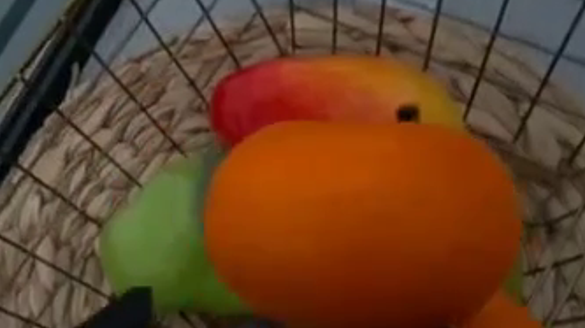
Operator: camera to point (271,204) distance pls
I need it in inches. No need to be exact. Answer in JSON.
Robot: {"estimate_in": 3}
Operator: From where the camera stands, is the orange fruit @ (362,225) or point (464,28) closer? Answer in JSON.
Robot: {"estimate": "orange fruit @ (362,225)"}
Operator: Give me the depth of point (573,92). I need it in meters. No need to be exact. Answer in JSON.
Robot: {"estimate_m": 0.31}
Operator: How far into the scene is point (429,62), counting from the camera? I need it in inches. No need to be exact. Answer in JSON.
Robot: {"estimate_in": 13}
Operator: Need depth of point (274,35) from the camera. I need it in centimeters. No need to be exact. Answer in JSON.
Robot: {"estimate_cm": 34}
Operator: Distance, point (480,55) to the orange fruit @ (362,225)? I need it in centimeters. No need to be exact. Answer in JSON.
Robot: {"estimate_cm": 28}
